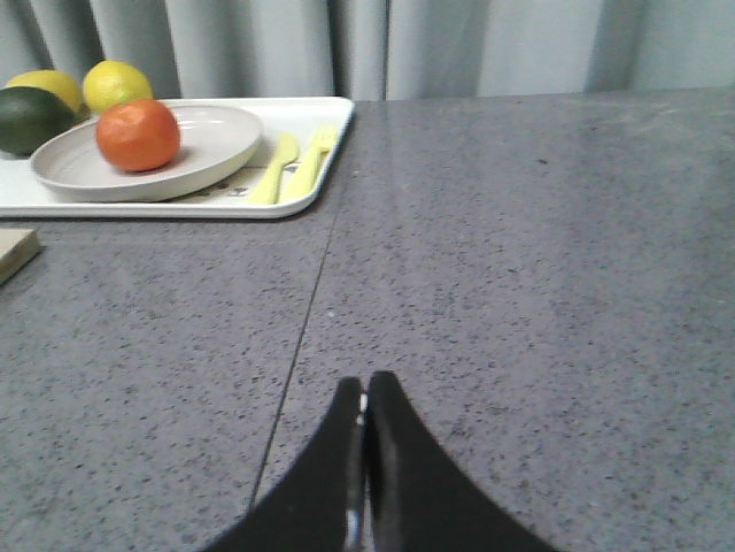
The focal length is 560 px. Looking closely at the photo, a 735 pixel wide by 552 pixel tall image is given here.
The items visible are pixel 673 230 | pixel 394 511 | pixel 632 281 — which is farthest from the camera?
pixel 673 230

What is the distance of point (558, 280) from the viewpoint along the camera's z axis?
350mm

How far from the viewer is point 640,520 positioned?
0.710 feet

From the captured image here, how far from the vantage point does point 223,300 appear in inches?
13.91

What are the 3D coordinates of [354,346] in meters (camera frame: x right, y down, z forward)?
(-0.005, 0.046, 0.309)

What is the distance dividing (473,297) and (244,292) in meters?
0.143

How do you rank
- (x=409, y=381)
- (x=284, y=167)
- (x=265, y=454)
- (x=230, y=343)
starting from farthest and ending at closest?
(x=284, y=167) > (x=230, y=343) > (x=409, y=381) > (x=265, y=454)

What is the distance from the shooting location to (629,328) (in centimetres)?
30.9

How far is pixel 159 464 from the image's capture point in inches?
9.93

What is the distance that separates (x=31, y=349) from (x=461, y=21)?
1.779ft

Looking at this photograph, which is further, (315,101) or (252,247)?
(315,101)

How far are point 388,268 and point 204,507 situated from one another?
0.188 metres

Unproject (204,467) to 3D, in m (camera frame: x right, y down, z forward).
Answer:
(-0.070, 0.090, 0.249)

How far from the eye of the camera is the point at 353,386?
0.349ft

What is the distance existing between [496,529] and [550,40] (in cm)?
66.4

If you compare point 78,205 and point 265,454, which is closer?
point 265,454

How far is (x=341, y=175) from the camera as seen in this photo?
505 millimetres

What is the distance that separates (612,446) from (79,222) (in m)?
0.411

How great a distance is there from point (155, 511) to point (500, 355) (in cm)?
17.7

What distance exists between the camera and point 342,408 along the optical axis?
96mm

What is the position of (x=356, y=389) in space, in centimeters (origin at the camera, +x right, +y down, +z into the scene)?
(-0.1, 2.4, 10.5)

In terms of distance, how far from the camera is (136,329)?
1.096ft

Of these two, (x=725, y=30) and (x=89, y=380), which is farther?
(x=725, y=30)
